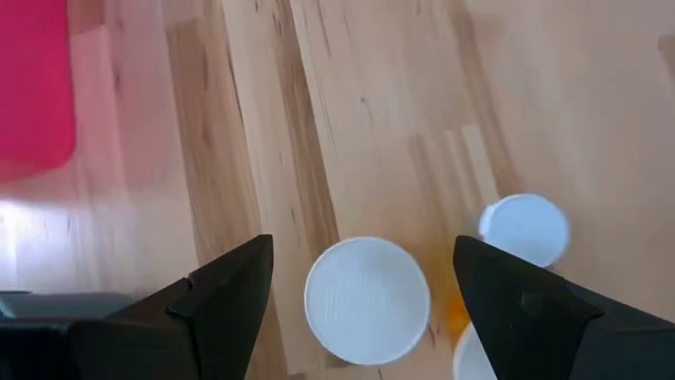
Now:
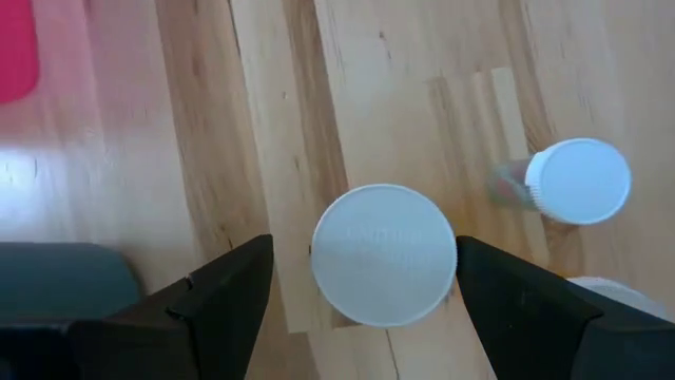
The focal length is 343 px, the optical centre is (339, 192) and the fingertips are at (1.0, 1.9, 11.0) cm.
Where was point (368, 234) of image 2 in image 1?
[353, 283]
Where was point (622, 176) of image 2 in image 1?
[559, 227]
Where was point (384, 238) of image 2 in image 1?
[366, 286]
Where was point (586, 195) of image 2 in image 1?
[530, 244]
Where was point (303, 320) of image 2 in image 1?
[301, 361]
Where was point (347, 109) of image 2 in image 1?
[336, 166]
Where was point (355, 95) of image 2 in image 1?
[343, 153]
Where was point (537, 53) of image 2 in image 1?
[500, 110]
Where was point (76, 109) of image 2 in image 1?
[105, 174]
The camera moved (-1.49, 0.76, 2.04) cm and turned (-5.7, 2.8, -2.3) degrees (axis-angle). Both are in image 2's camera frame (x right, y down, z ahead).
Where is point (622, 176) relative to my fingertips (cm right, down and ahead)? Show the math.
Match in image 1: (559, 227)
Lens distortion: small
Without the rotation = (559, 227) rotated by (5.7, -2.8, 2.3) degrees = (534, 200)
Disparity in x = 534 - 622 = -88 px
Pixels from centre = 534 - 339 = 195 px
Depth = (focal length * move right - pixels from centre * move ahead) / disparity = (343 * (-1.49) - 195 * 2.04) / (-88) = (-511.07 - 397.8) / (-88) = -908.87 / (-88) = 10.3 cm
Right of the camera = (x - centre x) * depth / focal length = (622 - 339) * 10.3 / 343 = 8.5 cm
Down from the camera = (y - centre y) * depth / focal length = (176 - 192) * 10.3 / 343 = -0.5 cm
Offset = (right, down, depth) - fingertips = (8.5, -0.5, 10.3) - (1.0, 1.9, 11.0) = (7.5, -2.4, -0.7) cm
If I closed now, would that point be between the fingertips? no
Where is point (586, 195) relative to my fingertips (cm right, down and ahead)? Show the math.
Match in image 1: (530, 244)
Lens distortion: small
Without the rotation = (530, 244) rotated by (5.7, -2.8, 2.3) degrees = (505, 216)
Disparity in x = 505 - 586 = -81 px
Pixels from centre = 505 - 339 = 166 px
Depth = (focal length * move right - pixels from centre * move ahead) / disparity = (343 * (-1.49) - 166 * 2.04) / (-81) = (-511.07 - 338.64) / (-81) = -849.71 / (-81) = 10.5 cm
Right of the camera = (x - centre x) * depth / focal length = (586 - 339) * 10.5 / 343 = 7.6 cm
Down from the camera = (y - centre y) * depth / focal length = (195 - 192) * 10.5 / 343 = 0.1 cm
Offset = (right, down, depth) - fingertips = (7.6, 0.1, 10.5) - (1.0, 1.9, 11.0) = (6.6, -1.8, -0.5) cm
If I closed now, would that point be between the fingertips? no
